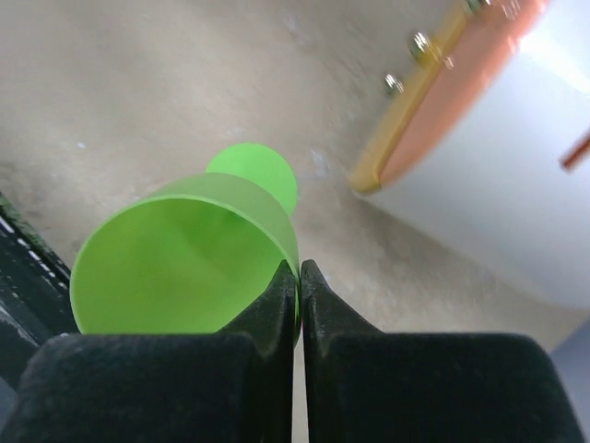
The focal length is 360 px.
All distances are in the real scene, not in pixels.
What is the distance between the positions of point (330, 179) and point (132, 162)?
0.707ft

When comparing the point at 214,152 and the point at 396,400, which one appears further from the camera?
the point at 214,152

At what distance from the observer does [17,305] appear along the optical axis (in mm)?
384

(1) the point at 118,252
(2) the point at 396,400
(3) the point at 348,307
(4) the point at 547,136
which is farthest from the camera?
(4) the point at 547,136

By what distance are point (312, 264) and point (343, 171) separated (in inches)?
10.88

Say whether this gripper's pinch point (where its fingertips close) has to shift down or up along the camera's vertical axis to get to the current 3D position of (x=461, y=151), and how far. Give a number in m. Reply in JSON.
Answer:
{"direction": "up", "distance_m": 0.053}

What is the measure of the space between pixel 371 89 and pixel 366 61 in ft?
0.101

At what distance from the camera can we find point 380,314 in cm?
41.3

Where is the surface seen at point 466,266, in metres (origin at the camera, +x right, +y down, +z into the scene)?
(0.191, 0.046, 0.416)

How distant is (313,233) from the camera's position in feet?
1.324

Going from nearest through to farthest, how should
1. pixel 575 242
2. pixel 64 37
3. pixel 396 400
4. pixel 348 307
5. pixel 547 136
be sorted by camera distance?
pixel 396 400, pixel 348 307, pixel 547 136, pixel 575 242, pixel 64 37

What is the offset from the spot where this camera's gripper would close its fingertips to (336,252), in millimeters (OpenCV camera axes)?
(41, 13, 257)

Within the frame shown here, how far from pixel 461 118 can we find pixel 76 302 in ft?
0.587

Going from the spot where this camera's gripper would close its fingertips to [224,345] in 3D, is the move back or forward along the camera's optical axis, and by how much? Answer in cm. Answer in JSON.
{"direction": "back", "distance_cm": 11.5}

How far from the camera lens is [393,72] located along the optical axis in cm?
40.0

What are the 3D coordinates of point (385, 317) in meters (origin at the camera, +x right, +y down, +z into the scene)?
(0.097, 0.104, 0.414)

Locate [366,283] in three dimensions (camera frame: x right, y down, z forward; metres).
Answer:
(0.074, 0.065, 0.410)

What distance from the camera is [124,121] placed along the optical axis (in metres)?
0.385

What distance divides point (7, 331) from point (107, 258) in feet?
1.164

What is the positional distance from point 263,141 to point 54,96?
22.5cm

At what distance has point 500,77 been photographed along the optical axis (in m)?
0.158

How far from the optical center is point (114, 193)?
0.389 m

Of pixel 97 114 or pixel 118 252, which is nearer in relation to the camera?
pixel 118 252

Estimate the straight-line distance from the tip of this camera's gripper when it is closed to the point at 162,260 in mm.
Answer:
68

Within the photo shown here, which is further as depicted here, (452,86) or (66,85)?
(66,85)

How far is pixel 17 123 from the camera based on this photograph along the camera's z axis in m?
0.378

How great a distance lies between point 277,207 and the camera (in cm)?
16.1
